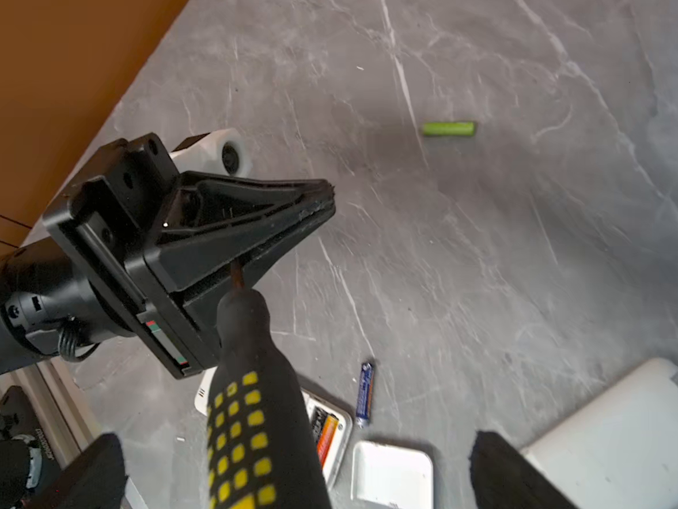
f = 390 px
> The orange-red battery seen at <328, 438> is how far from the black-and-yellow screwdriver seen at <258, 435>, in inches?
9.2 in.
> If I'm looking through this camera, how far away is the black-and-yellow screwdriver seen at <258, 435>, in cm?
8.8 cm.
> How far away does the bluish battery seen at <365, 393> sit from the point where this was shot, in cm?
29.6 cm.
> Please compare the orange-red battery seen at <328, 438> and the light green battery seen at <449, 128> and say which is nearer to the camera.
The orange-red battery.
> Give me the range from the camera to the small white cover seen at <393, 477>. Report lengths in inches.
10.8 in.
